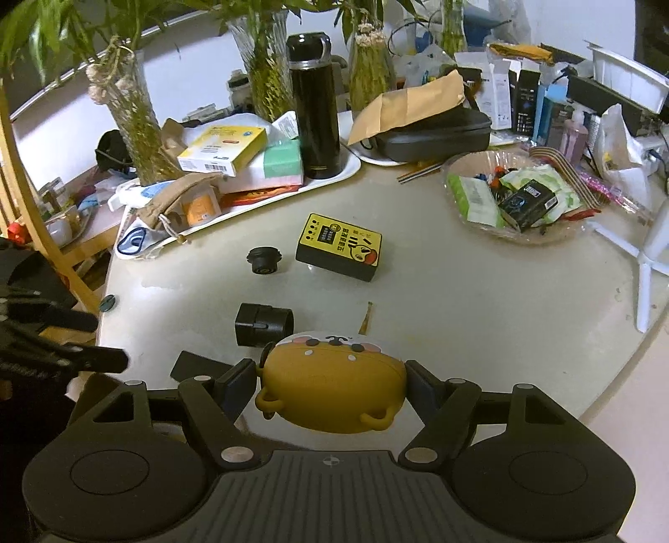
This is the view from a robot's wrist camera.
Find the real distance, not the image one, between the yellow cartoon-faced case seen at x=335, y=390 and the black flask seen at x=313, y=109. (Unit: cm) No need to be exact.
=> 42 cm
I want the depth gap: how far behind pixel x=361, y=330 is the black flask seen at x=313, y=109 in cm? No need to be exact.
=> 10 cm
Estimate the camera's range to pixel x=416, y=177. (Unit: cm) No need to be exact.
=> 47 cm
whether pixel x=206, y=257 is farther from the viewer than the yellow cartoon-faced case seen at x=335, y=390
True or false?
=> true
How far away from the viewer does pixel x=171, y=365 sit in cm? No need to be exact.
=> 30 cm
